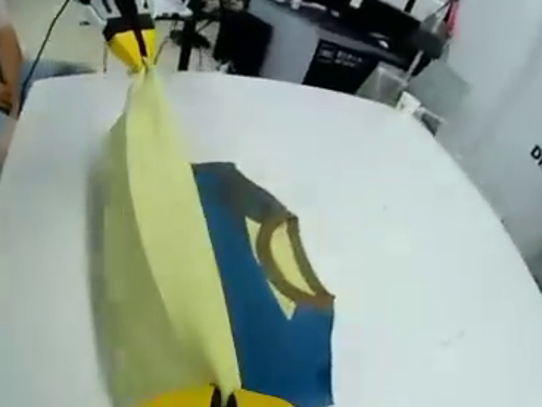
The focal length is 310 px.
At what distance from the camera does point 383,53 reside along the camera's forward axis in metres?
2.198

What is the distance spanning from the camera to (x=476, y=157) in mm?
2158

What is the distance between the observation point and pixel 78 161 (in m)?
0.377

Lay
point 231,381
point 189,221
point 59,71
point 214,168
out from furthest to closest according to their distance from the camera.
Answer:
point 59,71 > point 214,168 > point 189,221 > point 231,381

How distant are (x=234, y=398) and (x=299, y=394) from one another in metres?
0.206

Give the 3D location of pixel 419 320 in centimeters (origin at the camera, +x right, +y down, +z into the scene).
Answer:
(22.3, 15.9, 39.6)

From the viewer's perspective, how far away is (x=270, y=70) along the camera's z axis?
248.6 cm

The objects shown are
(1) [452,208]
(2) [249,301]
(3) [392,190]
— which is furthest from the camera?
(1) [452,208]

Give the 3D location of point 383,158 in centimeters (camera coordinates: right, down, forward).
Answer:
(26.4, -10.8, 69.1)

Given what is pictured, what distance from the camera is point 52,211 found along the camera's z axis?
30.7 centimetres

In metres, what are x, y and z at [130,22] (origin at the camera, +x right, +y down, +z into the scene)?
(-0.136, -0.198, 0.267)

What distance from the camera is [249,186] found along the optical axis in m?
0.441

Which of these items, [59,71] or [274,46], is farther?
[274,46]

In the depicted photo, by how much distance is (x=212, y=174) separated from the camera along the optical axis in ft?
1.408

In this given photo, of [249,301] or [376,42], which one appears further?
[376,42]

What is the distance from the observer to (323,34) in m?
1.980

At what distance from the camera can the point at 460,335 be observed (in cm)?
40.9

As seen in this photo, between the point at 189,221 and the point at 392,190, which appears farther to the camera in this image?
the point at 392,190

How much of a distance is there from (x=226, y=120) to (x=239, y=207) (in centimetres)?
22.7

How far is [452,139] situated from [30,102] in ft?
8.322

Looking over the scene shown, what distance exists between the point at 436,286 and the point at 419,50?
241.3 centimetres

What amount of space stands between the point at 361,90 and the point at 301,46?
0.577 meters

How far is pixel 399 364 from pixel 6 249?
1.620 ft
